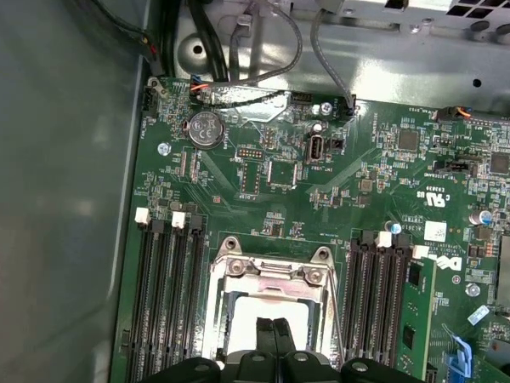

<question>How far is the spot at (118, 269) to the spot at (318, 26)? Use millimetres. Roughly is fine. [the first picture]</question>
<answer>About 198 millimeters.</answer>
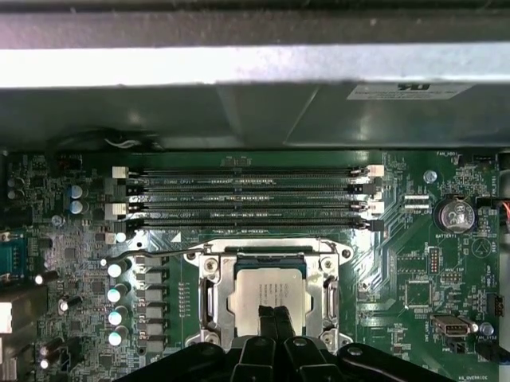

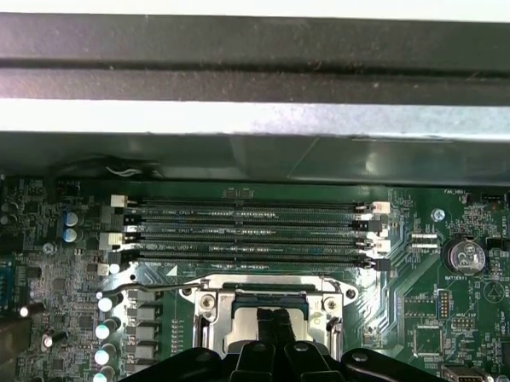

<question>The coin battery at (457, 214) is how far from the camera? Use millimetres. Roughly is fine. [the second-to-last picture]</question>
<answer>About 187 millimeters.</answer>
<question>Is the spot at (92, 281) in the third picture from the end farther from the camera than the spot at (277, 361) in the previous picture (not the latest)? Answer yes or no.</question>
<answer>Yes.</answer>
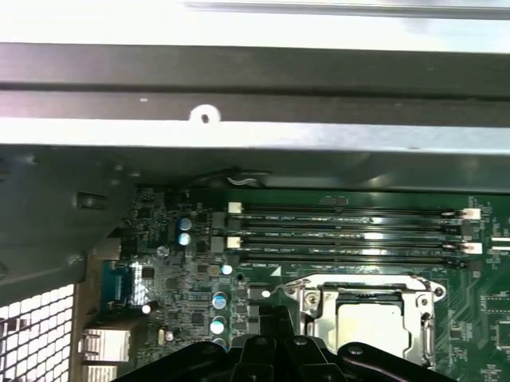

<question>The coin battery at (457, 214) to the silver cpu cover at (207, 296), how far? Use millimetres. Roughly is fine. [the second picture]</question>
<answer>About 157 millimeters.</answer>
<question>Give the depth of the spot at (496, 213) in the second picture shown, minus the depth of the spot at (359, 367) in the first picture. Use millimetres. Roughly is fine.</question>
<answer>93 millimeters.</answer>
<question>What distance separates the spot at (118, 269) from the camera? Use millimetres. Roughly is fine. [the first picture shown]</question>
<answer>About 199 millimeters.</answer>
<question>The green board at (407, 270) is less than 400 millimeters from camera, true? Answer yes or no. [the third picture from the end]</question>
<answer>Yes.</answer>
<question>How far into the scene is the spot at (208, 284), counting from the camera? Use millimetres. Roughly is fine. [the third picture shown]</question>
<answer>About 193 millimeters.</answer>
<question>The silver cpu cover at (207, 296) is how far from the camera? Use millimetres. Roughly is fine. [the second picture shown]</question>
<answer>About 188 millimeters.</answer>
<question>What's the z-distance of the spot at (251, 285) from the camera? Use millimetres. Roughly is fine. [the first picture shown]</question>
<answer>About 194 millimeters.</answer>
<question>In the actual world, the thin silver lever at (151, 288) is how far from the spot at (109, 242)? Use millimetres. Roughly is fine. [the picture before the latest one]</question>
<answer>About 36 millimeters.</answer>
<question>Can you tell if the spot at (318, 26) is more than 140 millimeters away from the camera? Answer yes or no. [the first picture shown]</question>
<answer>Yes.</answer>
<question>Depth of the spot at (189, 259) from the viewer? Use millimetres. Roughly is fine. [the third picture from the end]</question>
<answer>About 191 millimeters.</answer>
